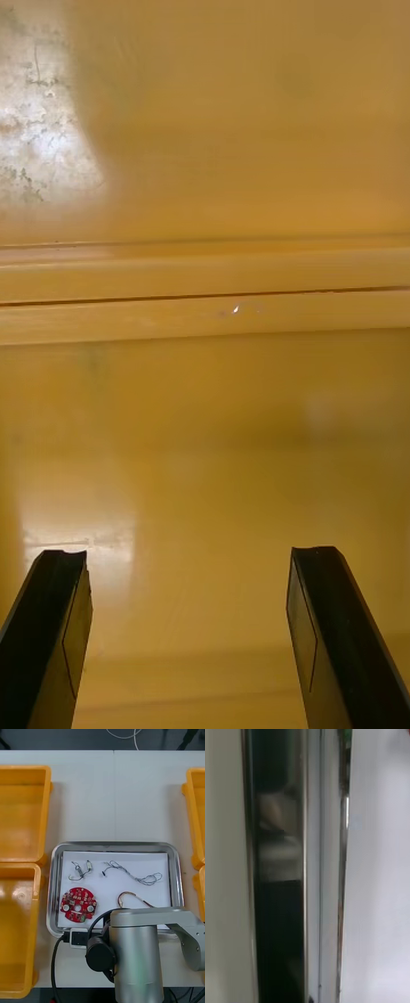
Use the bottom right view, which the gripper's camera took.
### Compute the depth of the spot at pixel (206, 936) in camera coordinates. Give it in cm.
11

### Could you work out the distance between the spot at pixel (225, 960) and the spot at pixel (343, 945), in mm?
35

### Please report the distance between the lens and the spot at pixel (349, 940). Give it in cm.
12

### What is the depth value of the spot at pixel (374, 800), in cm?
10

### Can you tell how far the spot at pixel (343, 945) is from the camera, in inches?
5

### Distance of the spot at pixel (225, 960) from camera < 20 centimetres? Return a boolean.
True

